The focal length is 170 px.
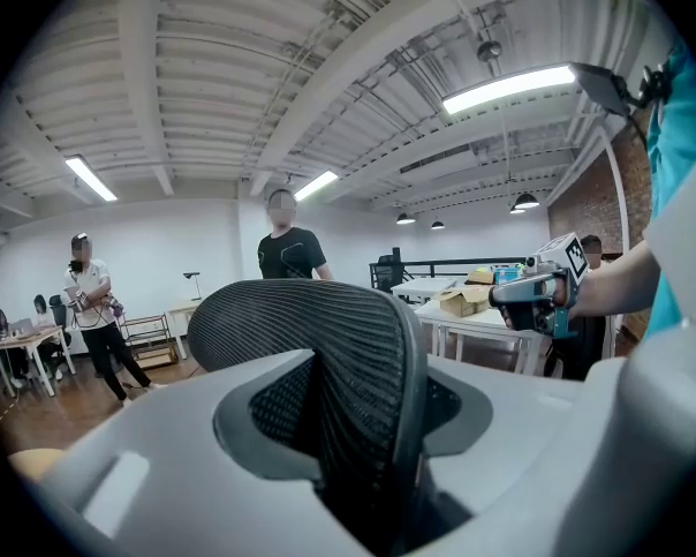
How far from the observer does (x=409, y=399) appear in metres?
0.071

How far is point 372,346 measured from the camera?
0.096m

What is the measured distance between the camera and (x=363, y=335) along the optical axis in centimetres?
10.0

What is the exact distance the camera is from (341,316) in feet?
0.364

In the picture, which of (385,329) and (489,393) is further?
(385,329)

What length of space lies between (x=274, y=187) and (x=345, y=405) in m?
4.674

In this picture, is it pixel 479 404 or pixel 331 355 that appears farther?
pixel 331 355

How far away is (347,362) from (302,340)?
37mm

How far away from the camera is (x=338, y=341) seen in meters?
0.106

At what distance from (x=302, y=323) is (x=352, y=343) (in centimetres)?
4.1

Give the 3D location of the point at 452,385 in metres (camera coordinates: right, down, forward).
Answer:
(0.043, 0.047, 0.060)

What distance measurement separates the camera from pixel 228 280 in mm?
3267

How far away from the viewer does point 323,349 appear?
0.109 meters

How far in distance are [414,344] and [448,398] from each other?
0.104 feet

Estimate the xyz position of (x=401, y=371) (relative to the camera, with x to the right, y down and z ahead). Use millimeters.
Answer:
(27, 50, 83)

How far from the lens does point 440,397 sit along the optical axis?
66mm

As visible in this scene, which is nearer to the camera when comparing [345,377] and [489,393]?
[489,393]

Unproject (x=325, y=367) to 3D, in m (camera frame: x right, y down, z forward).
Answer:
(-0.015, 0.056, 0.105)

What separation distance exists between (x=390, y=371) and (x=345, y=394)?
32mm

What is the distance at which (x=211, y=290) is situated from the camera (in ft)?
9.914

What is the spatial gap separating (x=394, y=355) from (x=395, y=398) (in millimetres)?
22
